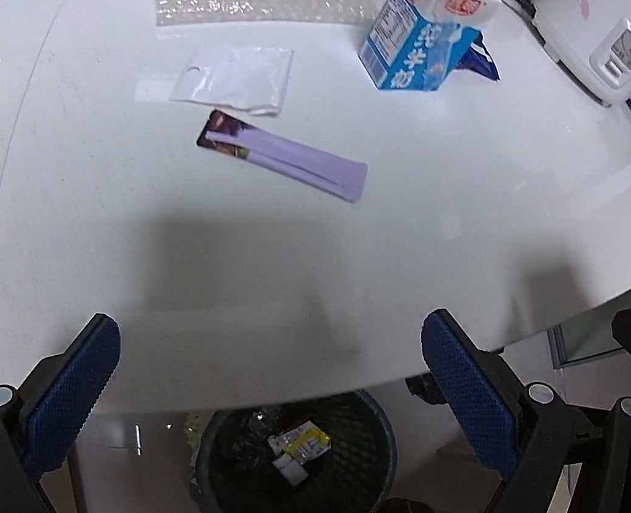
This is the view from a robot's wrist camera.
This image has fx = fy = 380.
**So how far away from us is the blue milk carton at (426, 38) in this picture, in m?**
about 0.222 meters

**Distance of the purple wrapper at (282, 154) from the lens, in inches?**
about 8.5 inches

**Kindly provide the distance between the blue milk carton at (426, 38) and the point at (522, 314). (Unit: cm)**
about 20.4 centimeters

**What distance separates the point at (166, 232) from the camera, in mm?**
about 184 millimeters

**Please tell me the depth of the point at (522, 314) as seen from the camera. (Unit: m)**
about 0.239 meters

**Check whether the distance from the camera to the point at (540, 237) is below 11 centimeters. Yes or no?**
no

